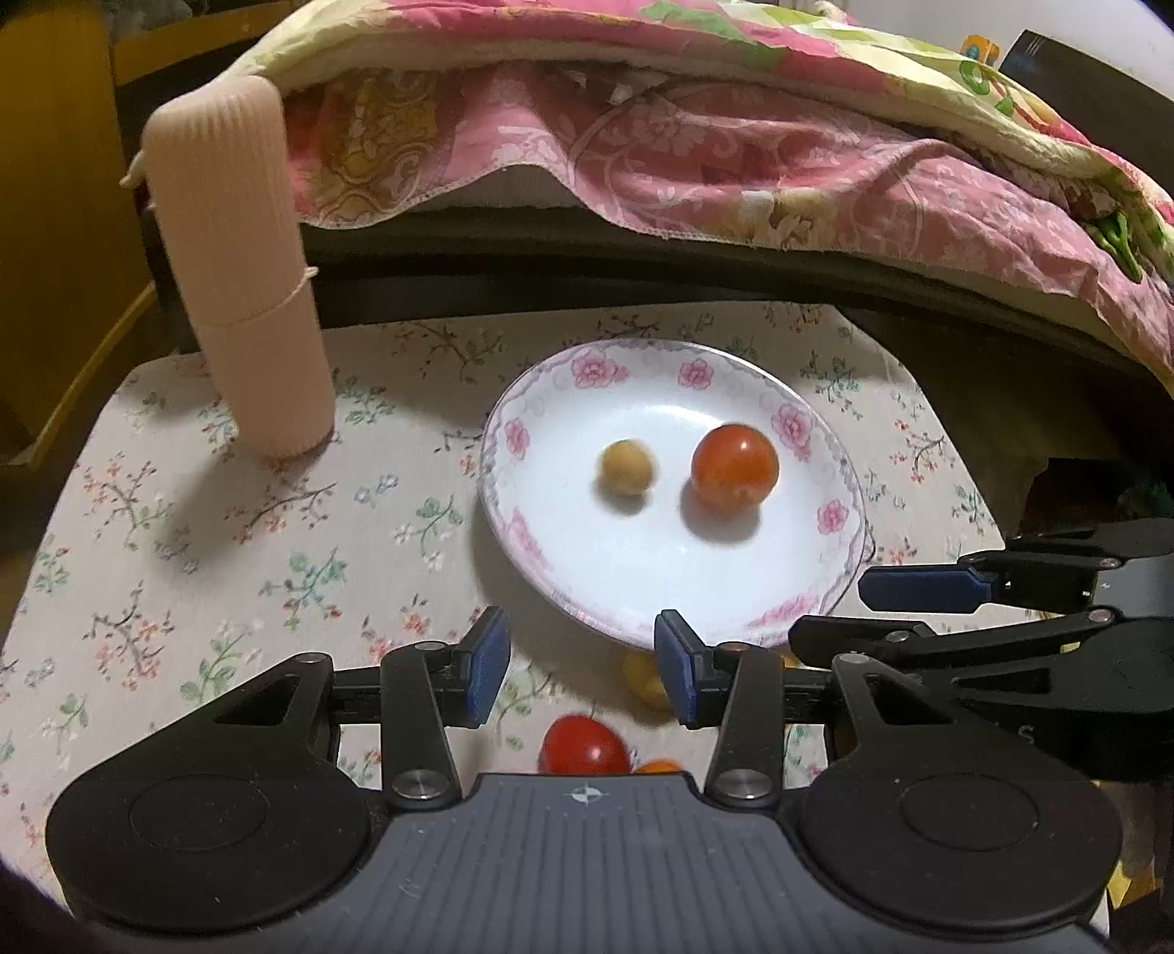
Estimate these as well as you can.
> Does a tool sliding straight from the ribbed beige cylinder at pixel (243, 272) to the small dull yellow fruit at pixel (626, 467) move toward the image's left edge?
no
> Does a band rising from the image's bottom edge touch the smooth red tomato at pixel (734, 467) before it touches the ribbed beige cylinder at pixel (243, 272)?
yes
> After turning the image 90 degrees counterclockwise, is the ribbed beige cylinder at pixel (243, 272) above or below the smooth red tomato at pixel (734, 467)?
below
